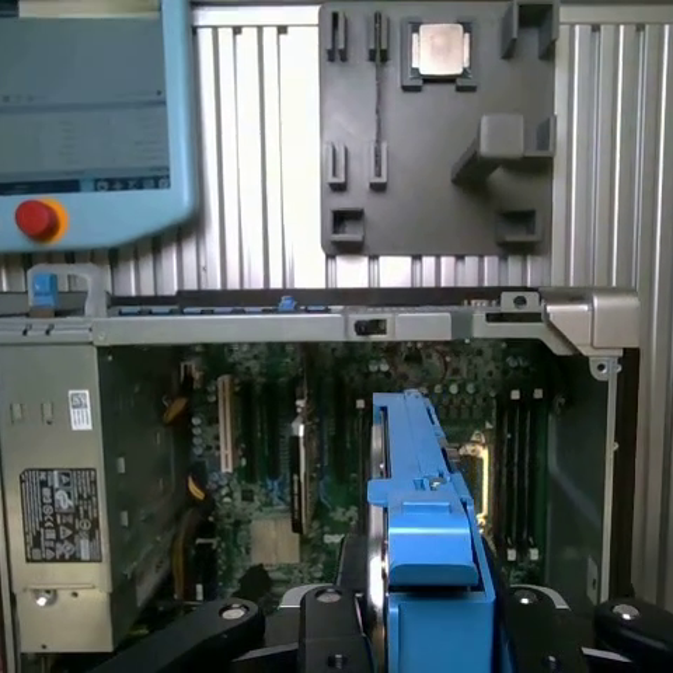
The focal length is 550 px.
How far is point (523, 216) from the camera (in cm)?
47.8
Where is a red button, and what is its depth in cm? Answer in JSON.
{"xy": [37, 220], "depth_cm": 43.8}
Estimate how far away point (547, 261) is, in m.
0.506
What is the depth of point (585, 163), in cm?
49.7
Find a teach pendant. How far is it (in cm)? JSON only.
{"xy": [51, 128], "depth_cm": 45.9}
